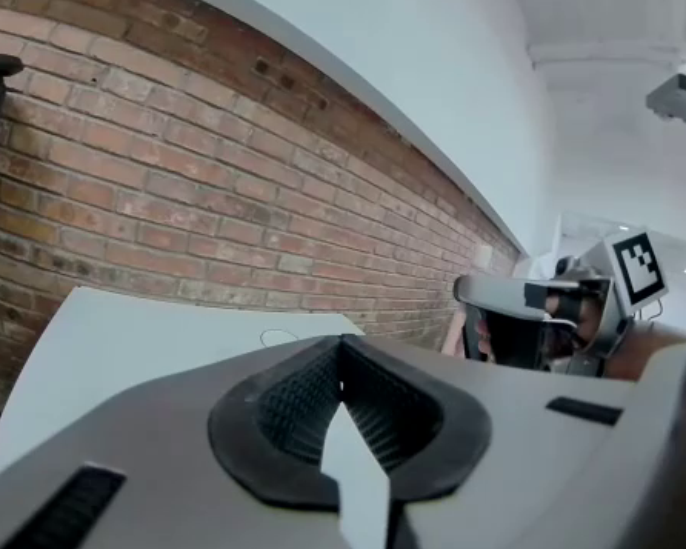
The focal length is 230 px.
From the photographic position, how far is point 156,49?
10.08 inches

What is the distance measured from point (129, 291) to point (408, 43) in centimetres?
97.4

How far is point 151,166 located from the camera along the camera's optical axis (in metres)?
0.370

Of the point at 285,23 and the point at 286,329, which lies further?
the point at 286,329

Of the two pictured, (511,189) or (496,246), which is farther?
(496,246)

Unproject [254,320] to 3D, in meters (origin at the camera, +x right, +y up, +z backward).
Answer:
(-0.239, -0.131, -0.618)

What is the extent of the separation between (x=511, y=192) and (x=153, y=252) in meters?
1.807

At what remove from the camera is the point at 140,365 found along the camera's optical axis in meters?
0.320

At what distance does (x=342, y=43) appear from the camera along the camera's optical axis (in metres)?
0.353

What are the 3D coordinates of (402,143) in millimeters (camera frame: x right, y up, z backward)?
(220, 470, -741)

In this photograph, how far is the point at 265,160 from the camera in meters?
0.511

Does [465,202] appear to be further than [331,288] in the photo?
Yes

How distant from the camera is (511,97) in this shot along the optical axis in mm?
918

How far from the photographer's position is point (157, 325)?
421 mm

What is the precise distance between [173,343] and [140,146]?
16.13 inches

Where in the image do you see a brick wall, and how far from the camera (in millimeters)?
(189,196), 445 millimeters

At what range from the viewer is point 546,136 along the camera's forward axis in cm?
163.5

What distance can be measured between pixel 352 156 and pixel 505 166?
3.398 ft
